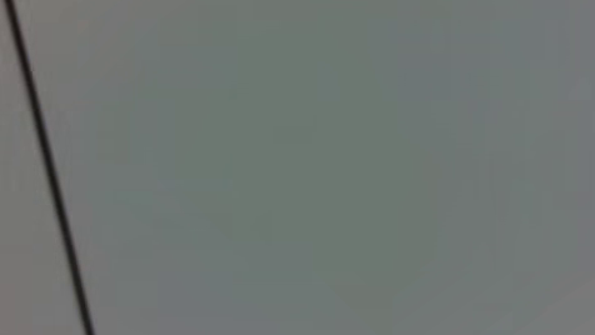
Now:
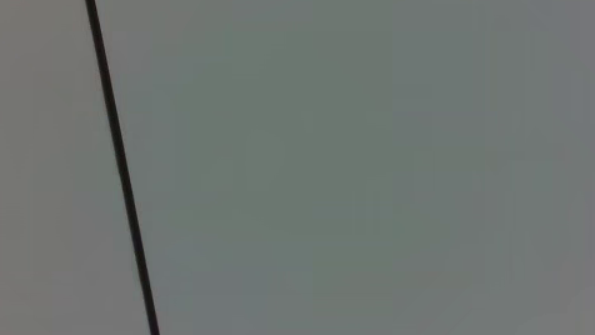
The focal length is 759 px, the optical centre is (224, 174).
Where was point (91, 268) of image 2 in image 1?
[34, 305]
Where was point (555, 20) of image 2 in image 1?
[476, 49]
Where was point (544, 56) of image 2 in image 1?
[468, 84]
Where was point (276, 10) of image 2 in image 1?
[209, 46]
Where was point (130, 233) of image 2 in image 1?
[72, 269]
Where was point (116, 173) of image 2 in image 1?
[56, 210]
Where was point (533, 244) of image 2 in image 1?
[467, 265]
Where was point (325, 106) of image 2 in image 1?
[260, 138]
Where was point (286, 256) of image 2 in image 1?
[228, 286]
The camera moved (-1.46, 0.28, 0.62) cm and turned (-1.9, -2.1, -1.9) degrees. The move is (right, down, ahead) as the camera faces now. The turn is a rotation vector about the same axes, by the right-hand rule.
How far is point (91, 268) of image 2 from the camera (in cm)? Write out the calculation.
Same point in image 1: (34, 305)
Lens distortion: small
Corrected for the turn = (34, 305) rotated by (1.9, 2.1, 1.9) degrees = (60, 272)
Parallax in x = 60 - 91 = -31 px
Pixels from centre = 60 - 224 = -164 px
Depth = (focal length * move right - pixels from centre * move ahead) / parallax = (759 * (-1.46) - (-164) * 0.62) / (-31) = (-1108.14 - (-101.68)) / (-31) = -1006.46 / (-31) = 32.5 cm
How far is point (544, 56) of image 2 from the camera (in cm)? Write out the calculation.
Same point in image 1: (468, 84)
Lens distortion: small
Corrected for the turn = (468, 84) rotated by (1.9, 2.1, 1.9) degrees = (504, 66)
Parallax in x = 504 - 544 = -40 px
Pixels from centre = 504 - 224 = 280 px
Depth = (focal length * move right - pixels from centre * move ahead) / parallax = (759 * (-1.46) - 280 * 0.62) / (-40) = (-1108.14 - 173.6) / (-40) = -1281.74 / (-40) = 32.0 cm
